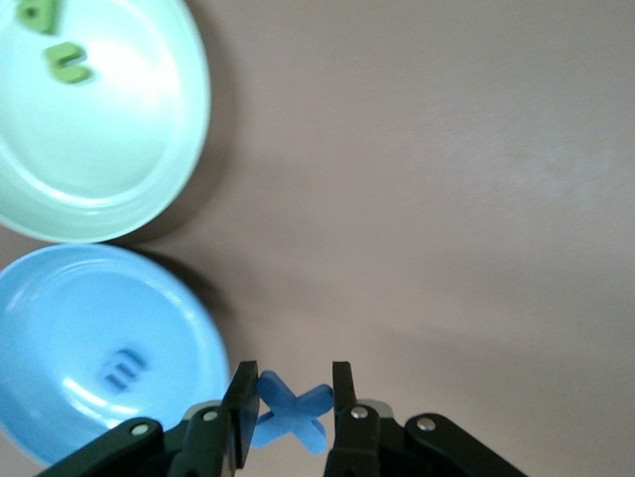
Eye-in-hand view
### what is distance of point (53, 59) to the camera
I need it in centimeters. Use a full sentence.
Relative to the camera, point (53, 59) sits at a depth of 26.1 cm.

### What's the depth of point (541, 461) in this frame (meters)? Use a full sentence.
The distance from the camera to point (541, 461) is 0.301 m.

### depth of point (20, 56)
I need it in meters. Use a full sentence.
From where the picture was taken, point (20, 56) is about 0.267 m away.

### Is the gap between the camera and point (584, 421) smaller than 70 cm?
Yes

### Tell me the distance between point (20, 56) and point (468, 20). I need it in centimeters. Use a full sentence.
The segment joining point (20, 56) and point (468, 20) has a length of 30.6 cm.

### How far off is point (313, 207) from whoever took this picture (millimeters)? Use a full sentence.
From where the picture was taken, point (313, 207) is about 274 mm away.

